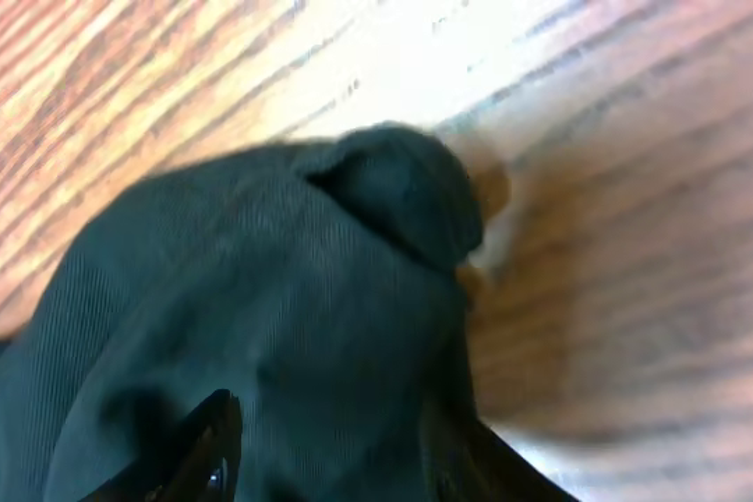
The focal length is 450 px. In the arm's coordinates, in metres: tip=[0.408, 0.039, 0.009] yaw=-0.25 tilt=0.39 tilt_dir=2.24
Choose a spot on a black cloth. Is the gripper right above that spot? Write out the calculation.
Black cloth: at (254, 280)
Where the gripper would land: (331, 409)
Error right in the image ≈ -0.019 m
Error up in the image ≈ 0.026 m
Image right, in the arm's axes = (cos(yaw), sin(yaw)) = (cos(-0.25), sin(-0.25)) = (0.969, -0.247)
Image up, in the arm's axes = (-sin(yaw), cos(yaw)) = (0.247, 0.969)
Move = error right × image right + error up × image up = -0.019 × (0.969, -0.247) + 0.026 × (0.247, 0.969) = (-0.012, 0.030) m
Target = tip + move = (0.408, 0.039) + (-0.012, 0.030) = (0.396, 0.069) m
Length of the move = √((-0.012)² + 0.030²) = 0.032 m
Lined up (within 0.02 m)? 0.032 ≥ 0.02, so no
